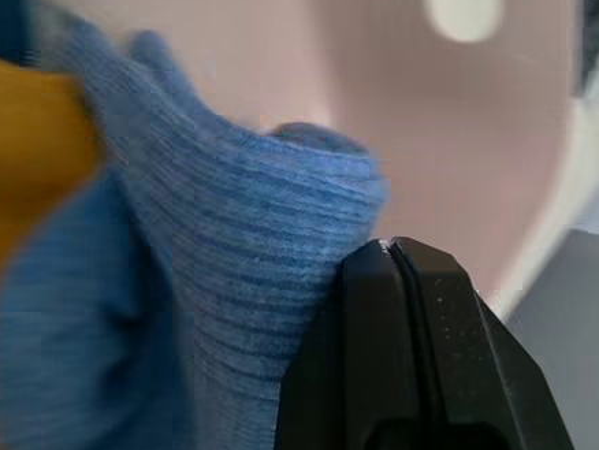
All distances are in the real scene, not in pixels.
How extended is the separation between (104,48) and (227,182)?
0.161ft

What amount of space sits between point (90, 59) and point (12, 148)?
0.071ft

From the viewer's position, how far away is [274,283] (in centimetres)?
7.9

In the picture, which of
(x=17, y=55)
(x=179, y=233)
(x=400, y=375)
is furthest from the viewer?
(x=17, y=55)

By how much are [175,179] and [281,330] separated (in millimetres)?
28

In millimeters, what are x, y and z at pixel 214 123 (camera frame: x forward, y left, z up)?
(82, 13, 15)

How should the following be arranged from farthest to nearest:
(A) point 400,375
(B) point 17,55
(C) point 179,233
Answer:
(B) point 17,55 → (C) point 179,233 → (A) point 400,375

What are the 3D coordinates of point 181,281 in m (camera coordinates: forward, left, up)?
(0.086, 0.018, -0.009)

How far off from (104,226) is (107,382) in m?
0.027

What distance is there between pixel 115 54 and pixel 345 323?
0.069 metres

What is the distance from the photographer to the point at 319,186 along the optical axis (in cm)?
7.9

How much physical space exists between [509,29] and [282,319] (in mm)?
138

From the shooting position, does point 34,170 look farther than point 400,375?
Yes

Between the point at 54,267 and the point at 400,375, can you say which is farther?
the point at 54,267

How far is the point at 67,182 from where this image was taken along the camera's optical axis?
3.89 inches

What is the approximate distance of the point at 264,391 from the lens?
0.275 feet

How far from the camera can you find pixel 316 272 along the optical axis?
8.0 centimetres

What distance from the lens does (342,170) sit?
82 millimetres

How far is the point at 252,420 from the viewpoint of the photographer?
0.086m

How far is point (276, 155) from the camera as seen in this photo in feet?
0.250

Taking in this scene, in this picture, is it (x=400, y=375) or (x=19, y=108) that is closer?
(x=400, y=375)

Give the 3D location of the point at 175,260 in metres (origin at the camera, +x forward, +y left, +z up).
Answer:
(0.086, 0.019, -0.006)

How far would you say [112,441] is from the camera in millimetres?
100
